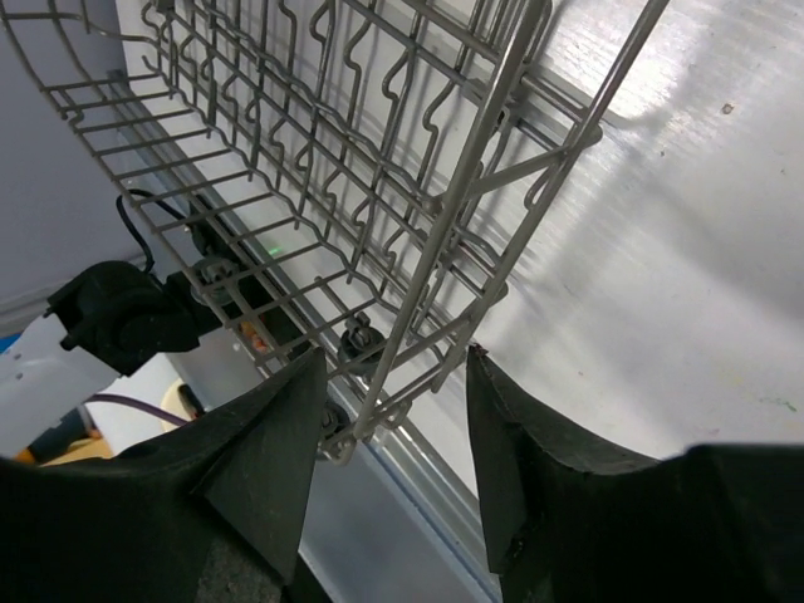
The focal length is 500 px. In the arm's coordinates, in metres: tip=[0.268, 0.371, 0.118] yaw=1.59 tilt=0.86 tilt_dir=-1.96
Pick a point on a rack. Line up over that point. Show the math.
Rack: at (353, 131)
Going straight down, the gripper lands at: (576, 255)
Gap right in the picture ≈ -0.137 m
Gap up in the picture ≈ 0.029 m
Picture right, in the arm's axes = (cos(yaw), sin(yaw)) = (cos(1.59), sin(1.59)) = (-0.019, 1.000)
Picture up, in the arm's axes = (-sin(yaw), cos(yaw)) = (-1.000, -0.019)
Move = gap right × picture right + gap up × picture up = -0.137 × (-0.019, 1.000) + 0.029 × (-1.000, -0.019) = (-0.026, -0.138) m
Goal = tip + move = (0.268, 0.371) + (-0.026, -0.138) = (0.242, 0.233) m
Distance to move = √((-0.026)² + (-0.138)²) = 0.140 m
Lined up before the move (within 0.02 m)? 0.140 ≥ 0.02, so no
